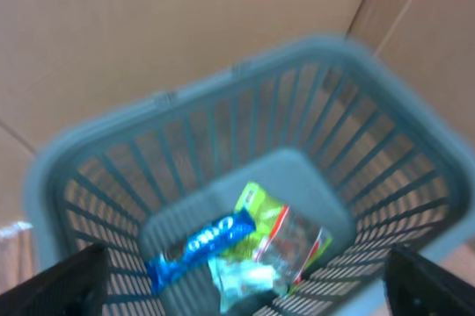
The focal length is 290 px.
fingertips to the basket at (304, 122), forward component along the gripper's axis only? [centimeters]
roughly 42.2 centimeters
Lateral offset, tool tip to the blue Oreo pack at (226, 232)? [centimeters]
left by 2.9 centimeters
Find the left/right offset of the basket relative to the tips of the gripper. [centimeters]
right by 10.9 centimeters
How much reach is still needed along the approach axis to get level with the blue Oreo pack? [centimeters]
roughly 30.2 centimeters
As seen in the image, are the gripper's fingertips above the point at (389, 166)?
no
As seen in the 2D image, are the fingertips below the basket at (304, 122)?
yes
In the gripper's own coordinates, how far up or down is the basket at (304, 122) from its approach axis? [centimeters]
down by 9.5 centimeters
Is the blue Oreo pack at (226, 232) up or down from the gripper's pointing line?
down
